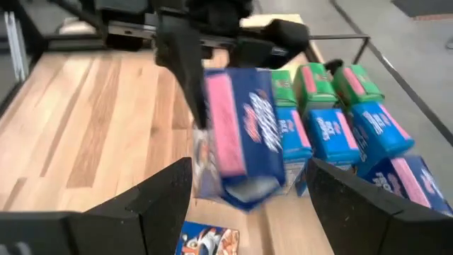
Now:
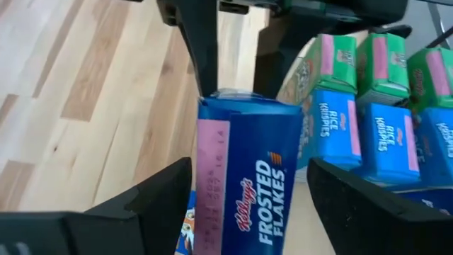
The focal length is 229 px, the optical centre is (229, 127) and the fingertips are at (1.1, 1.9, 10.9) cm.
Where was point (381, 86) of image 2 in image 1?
[315, 97]
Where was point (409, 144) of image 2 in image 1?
[345, 131]
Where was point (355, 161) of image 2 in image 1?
[308, 151]
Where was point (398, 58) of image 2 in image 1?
[321, 76]
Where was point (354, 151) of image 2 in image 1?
[305, 144]
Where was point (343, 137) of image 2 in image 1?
[293, 136]
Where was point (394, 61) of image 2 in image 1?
[319, 79]
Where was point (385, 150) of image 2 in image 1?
[328, 139]
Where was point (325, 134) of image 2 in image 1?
[279, 137]
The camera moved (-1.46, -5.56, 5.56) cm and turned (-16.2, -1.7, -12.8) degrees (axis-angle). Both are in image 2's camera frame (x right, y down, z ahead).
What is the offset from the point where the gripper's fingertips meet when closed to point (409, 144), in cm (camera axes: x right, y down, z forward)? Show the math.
In image 1: (345, 131)
Lens distortion: small
Without the rotation = (345, 131) rotated by (16.2, 1.7, 12.8) degrees = (359, 93)
Parallax in y = 93 - 144 = -51 px
Pixels from centre = 93 - 127 = -34 px
Depth = (focal length * move down - pixels from centre * move ahead) / parallax = (229 * (-5.56) - (-34) * 5.56) / (-51) = (-1273.24 - (-189.04)) / (-51) = -1084.2 / (-51) = 21.3 cm
Right of the camera ~ 17.0 cm
Down from the camera ~ 1.5 cm
Offset = (right, down, depth) - fingertips = (17.0, 1.5, 21.3) - (1.1, 1.9, 10.9) = (15.9, -0.4, 10.4) cm
Would closing now pinch that exact spot? no
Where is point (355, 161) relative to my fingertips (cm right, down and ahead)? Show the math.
In image 1: (308, 151)
Lens distortion: small
Without the rotation = (308, 151) rotated by (16.2, 1.7, 12.8) degrees = (316, 104)
Parallax in y = 104 - 161 = -57 px
Pixels from centre = 104 - 127 = -23 px
Depth = (focal length * move down - pixels from centre * move ahead) / parallax = (229 * (-5.56) - (-23) * 5.56) / (-57) = (-1273.24 - (-127.88)) / (-57) = -1145.36 / (-57) = 20.1 cm
Right of the camera ~ 11.3 cm
Down from the camera ~ 2.9 cm
Offset = (right, down, depth) - fingertips = (11.3, 2.9, 20.1) - (1.1, 1.9, 10.9) = (10.2, 1.0, 9.2) cm
Would closing now pinch that exact spot? no
